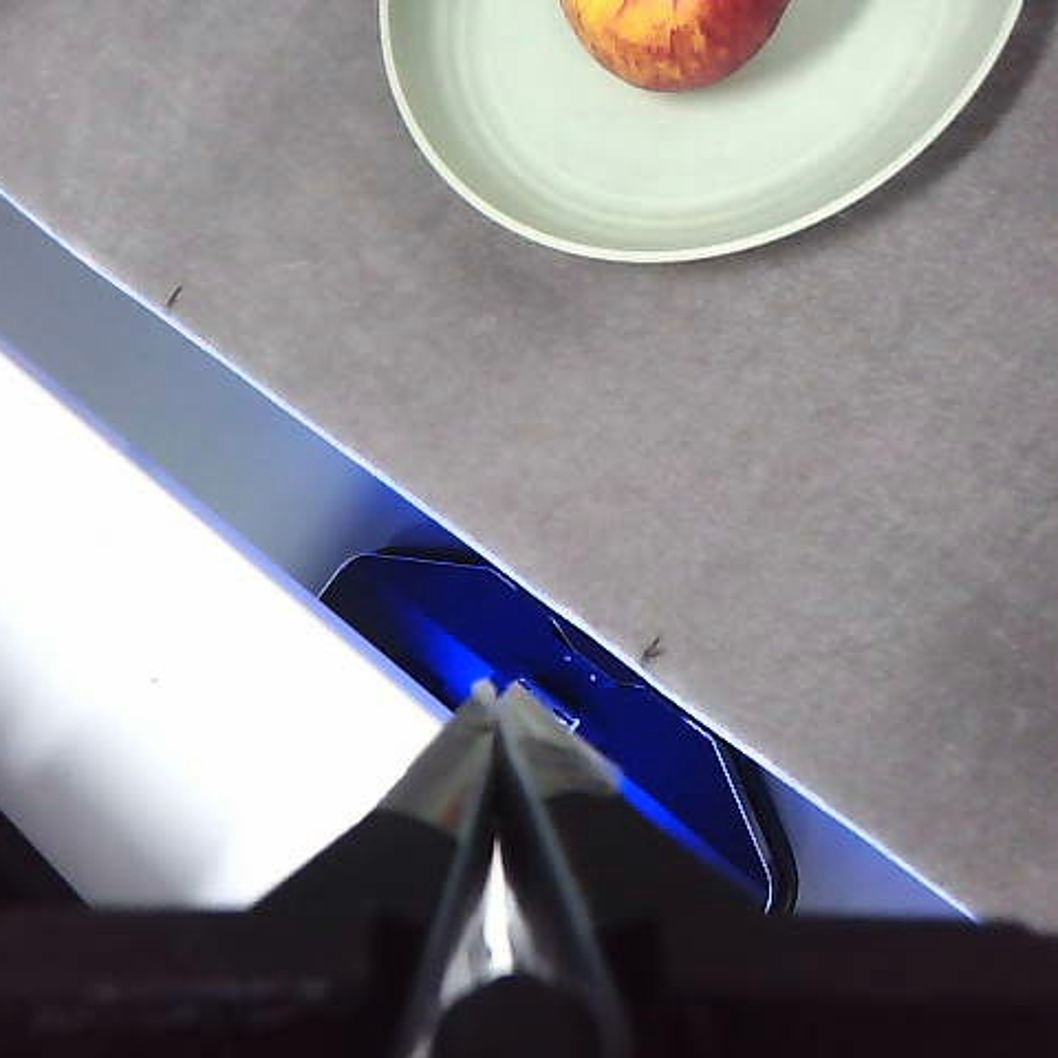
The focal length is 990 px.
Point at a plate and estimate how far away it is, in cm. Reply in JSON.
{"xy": [660, 175], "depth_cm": 32.2}
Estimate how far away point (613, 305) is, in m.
0.324
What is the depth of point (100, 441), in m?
0.402
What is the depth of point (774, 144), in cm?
31.2
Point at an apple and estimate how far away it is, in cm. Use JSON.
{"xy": [668, 34], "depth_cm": 28.0}
